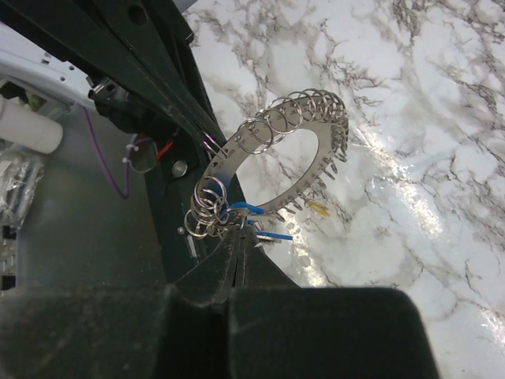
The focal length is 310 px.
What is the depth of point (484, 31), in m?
0.353
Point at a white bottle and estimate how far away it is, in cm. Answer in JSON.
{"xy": [25, 128], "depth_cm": 63.9}
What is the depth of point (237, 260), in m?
0.100
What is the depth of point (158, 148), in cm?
54.0
